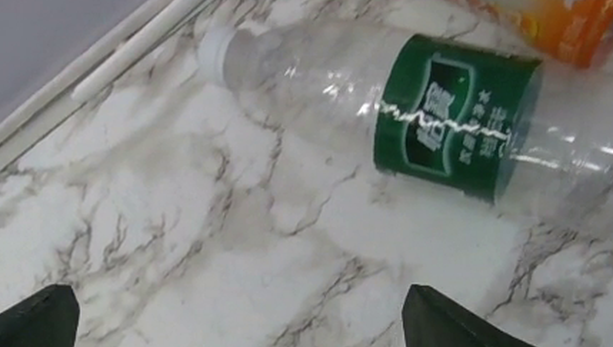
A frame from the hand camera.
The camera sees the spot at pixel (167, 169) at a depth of 14.8 in.
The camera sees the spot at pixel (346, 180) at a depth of 13.2 in.
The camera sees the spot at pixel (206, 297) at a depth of 13.8 in.
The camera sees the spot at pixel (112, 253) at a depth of 14.9 in.
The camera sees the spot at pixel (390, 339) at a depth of 12.2 in.
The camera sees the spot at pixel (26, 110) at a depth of 16.7 in.
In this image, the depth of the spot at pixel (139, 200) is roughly 14.9 in.
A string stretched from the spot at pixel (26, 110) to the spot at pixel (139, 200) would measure 4.7 in.
